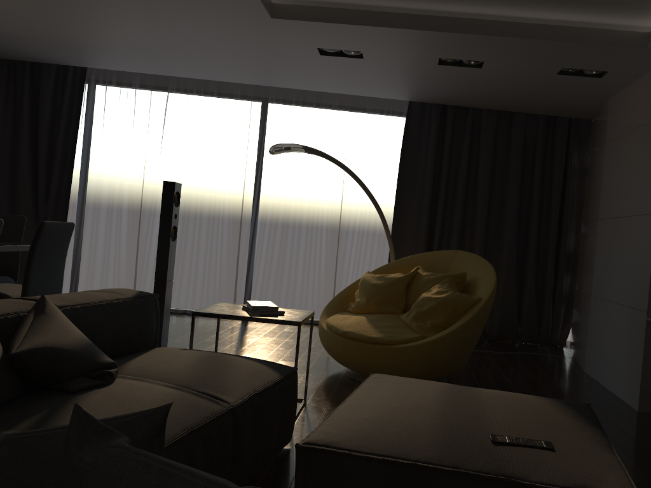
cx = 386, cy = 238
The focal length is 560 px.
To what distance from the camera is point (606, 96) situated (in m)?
5.02

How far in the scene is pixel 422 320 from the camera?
3944 mm

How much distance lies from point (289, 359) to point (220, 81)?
11.0 ft

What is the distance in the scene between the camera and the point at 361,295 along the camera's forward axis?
4.54 meters

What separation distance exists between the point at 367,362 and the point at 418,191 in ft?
8.62

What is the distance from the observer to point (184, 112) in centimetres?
622

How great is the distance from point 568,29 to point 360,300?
2520mm

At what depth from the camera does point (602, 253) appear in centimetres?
491

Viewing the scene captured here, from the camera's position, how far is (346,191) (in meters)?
6.30

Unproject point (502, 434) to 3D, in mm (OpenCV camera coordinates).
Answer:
(392, 666, 1902)

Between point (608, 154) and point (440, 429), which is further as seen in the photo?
point (608, 154)

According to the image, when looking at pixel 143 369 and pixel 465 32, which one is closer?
pixel 143 369

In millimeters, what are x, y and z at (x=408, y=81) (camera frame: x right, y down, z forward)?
(198, -1439, 5110)

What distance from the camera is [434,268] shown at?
187 inches

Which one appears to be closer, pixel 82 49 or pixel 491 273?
pixel 491 273

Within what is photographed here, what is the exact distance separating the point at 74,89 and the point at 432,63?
3964 millimetres

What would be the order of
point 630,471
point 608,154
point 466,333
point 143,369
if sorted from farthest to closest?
point 608,154, point 466,333, point 630,471, point 143,369

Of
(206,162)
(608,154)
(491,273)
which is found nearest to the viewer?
(491,273)

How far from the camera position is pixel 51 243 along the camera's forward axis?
3717 mm

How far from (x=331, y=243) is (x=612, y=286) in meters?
3.03

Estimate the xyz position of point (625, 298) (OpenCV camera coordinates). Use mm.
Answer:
(1841, 467, 4311)

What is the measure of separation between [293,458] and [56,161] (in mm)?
4857

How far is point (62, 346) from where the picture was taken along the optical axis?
75.4 inches
